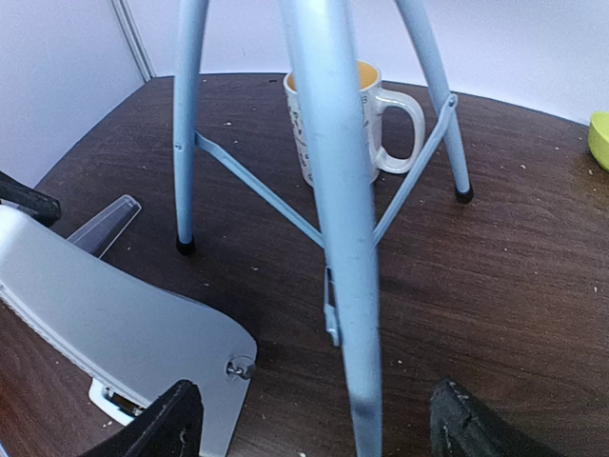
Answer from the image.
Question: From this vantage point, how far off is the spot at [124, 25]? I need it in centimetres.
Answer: The spot at [124, 25] has a depth from the camera of 57.9 centimetres.

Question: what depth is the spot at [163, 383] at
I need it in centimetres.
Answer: From the viewpoint of this photo, the spot at [163, 383] is 14.2 centimetres away.

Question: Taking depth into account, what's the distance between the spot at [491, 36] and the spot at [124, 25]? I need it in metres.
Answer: The estimated distance from the spot at [124, 25] to the spot at [491, 36] is 0.770 metres.

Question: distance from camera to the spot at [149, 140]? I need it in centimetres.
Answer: The estimated depth of the spot at [149, 140] from the camera is 47.2 centimetres.

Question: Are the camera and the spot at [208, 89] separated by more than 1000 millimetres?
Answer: No.

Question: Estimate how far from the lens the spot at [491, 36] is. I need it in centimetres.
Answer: The spot at [491, 36] sits 37.7 centimetres from the camera.

